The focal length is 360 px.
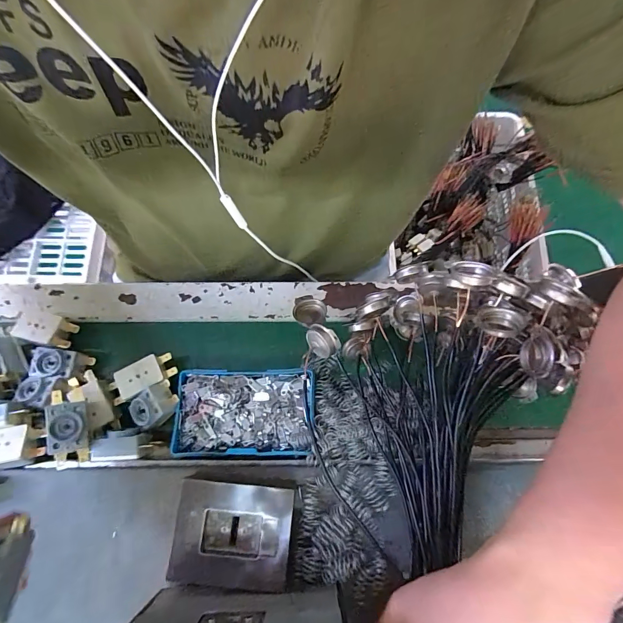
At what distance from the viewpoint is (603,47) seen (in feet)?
0.507

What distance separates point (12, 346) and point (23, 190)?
0.379 m

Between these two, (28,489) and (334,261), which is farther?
(334,261)

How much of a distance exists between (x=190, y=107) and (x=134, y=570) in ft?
1.052

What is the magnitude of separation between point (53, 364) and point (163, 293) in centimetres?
11.0

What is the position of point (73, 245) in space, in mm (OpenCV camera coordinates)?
(-396, -106, 630)

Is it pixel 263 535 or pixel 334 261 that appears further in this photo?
pixel 334 261

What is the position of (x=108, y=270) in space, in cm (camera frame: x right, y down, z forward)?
(-34.9, -6.7, 64.6)

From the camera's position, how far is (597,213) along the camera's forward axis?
708 mm

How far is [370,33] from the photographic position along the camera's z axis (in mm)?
200

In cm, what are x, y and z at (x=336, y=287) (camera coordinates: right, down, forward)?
(2.5, -2.1, 35.8)

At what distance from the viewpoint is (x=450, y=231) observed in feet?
2.679

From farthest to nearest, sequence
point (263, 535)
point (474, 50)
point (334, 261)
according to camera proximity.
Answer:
1. point (334, 261)
2. point (263, 535)
3. point (474, 50)

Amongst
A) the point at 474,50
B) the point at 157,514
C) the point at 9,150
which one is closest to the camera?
the point at 474,50

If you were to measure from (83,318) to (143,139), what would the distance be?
179 mm

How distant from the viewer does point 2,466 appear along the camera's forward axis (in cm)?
26.7

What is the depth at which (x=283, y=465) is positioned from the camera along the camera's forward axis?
11.08 inches

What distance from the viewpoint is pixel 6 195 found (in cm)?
57.1

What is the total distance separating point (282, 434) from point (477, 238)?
77.5cm

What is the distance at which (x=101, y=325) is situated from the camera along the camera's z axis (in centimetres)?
34.3

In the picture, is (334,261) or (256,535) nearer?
(256,535)

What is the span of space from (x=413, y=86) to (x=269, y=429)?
0.257m

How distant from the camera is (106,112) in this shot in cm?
24.2
